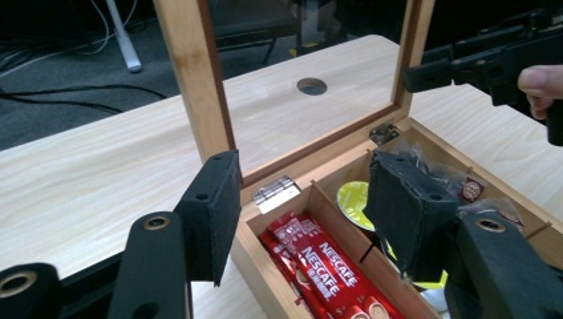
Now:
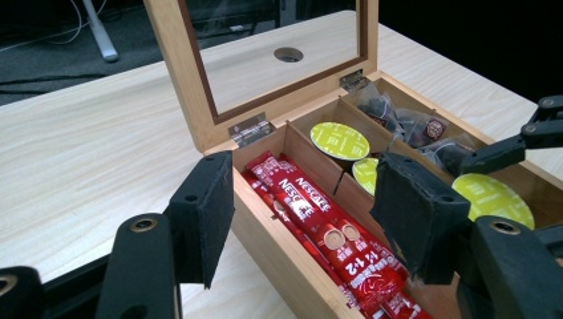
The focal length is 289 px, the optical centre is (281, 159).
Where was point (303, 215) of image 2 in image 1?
[327, 293]
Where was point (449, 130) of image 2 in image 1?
[487, 192]
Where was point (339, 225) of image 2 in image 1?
[366, 304]
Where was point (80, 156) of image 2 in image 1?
[101, 200]
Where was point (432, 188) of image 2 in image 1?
on the gripper
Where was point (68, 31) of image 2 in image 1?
[96, 41]
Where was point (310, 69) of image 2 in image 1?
[338, 123]
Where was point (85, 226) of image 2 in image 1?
hidden
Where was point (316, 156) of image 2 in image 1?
[343, 224]
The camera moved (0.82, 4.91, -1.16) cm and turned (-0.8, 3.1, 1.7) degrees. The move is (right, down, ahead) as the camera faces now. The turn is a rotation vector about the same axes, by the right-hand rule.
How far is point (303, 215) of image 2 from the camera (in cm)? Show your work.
Same point in image 1: (327, 293)
Lens distortion: small
With the camera's turn undone = (327, 293) rotated by (0.8, -3.1, -1.7) degrees = (315, 286)
Disparity in y = 286 - 215 = 71 px
Pixels from centre = 286 - 159 = 127 px
Depth = (focal length * move down - pixels from centre * move ahead) / disparity = (289 * 4.91 - 127 * (-1.16)) / 71 = (1418.99 - (-147.32)) / 71 = 1566.31 / 71 = 22.1 cm
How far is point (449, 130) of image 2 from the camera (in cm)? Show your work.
Same point in image 1: (487, 192)
Lens distortion: small
With the camera's turn undone = (487, 192) rotated by (0.8, -3.1, -1.7) degrees = (465, 181)
Disparity in y = 181 - 130 = 51 px
Pixels from centre = 181 - 159 = 22 px
Depth = (focal length * move down - pixels from centre * move ahead) / disparity = (289 * 4.91 - 22 * (-1.16)) / 51 = (1418.99 - (-25.52)) / 51 = 1444.51 / 51 = 28.3 cm
